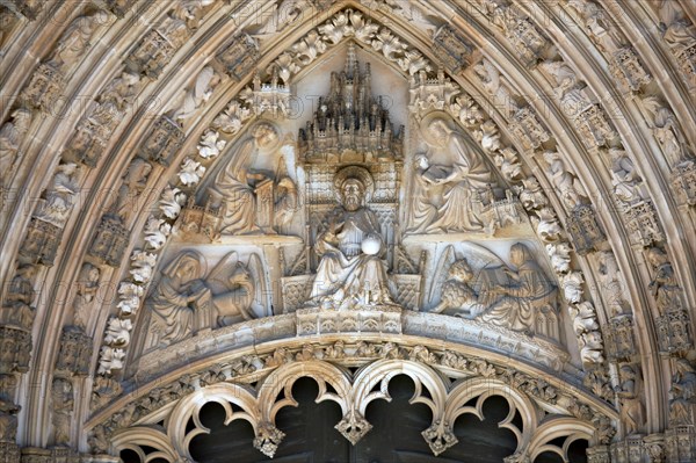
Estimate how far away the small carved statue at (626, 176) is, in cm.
1092.2
